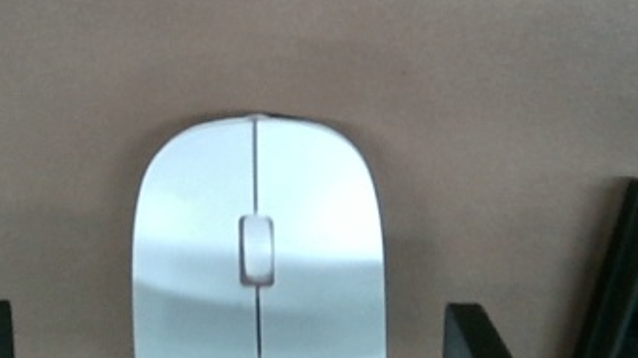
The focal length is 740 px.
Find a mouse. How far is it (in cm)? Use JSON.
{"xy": [258, 271], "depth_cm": 15.4}
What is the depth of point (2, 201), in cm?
17.6
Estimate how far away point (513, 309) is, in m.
0.179
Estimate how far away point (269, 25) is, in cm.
16.7
